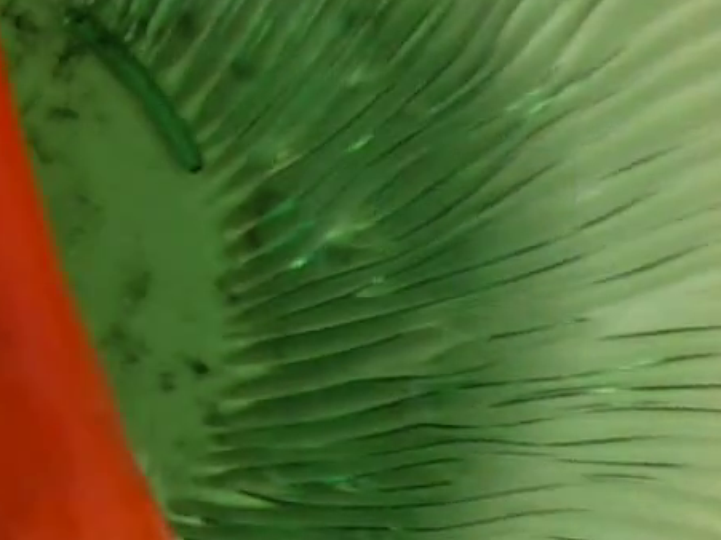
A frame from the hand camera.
From the viewpoint of this photo, the green plate @ 531,186 is 18.3 cm away.
The distance between the camera and pixel 505,345 comes out to 18.9 cm.
The distance separating pixel 565,5 and the green plate @ 531,186 is roughly 2.2 cm.
From the viewpoint of this photo, pixel 717,342 is 18.2 cm away.
The depth of pixel 111,262 is 17.8 cm.
The z-distance from the camera to pixel 565,5 is 17.4 cm.
Measured from the camera, pixel 611,48 is 17.5 cm away.
Judging by eye, pixel 83,154 is 17.4 cm from the camera.
